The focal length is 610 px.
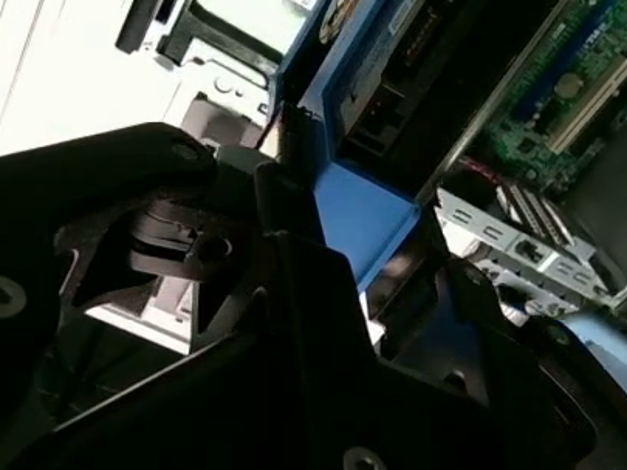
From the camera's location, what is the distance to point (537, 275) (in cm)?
42.4

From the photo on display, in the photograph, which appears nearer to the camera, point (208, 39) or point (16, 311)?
point (16, 311)

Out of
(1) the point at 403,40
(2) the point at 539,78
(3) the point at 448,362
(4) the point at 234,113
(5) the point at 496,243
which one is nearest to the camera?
(3) the point at 448,362

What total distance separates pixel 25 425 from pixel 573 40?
1.553ft

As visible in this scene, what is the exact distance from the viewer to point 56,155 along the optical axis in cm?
9.0

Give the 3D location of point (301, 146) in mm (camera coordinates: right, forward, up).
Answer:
(-3, 139, 20)

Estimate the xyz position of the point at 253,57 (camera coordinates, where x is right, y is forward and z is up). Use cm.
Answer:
(-3.1, 31.1, 9.1)

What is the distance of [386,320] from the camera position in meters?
0.135

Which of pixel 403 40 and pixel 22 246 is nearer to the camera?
pixel 22 246

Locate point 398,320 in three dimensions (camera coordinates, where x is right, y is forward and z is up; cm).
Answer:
(1.8, 13.1, -1.8)

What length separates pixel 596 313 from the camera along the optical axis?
0.590 meters

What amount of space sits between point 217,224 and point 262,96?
218mm

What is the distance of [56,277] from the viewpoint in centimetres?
7.3

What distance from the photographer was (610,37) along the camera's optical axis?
0.448 meters

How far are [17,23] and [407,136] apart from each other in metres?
0.433

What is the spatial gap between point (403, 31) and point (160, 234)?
6.7 centimetres

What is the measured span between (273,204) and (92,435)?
0.053 metres

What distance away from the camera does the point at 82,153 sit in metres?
0.092

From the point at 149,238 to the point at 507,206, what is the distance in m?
0.337

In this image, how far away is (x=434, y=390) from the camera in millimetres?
86

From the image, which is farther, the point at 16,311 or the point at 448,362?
the point at 448,362

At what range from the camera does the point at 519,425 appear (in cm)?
8.6

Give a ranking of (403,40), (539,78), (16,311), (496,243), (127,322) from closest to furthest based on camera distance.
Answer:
(16,311)
(403,40)
(496,243)
(539,78)
(127,322)
